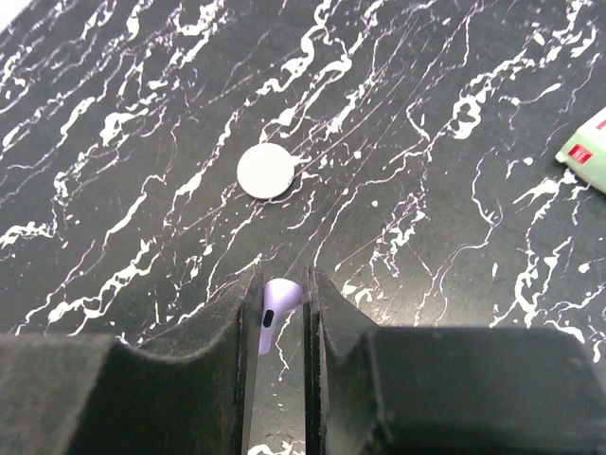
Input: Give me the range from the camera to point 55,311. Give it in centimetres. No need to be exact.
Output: 33
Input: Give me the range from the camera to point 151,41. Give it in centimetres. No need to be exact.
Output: 42
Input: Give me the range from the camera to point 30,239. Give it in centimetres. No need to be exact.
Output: 36
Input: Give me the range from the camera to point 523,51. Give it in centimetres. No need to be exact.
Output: 33
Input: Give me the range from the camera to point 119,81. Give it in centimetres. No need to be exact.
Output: 41
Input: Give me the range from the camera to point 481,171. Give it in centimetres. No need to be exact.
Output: 30
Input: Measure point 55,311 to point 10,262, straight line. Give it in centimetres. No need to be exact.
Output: 8
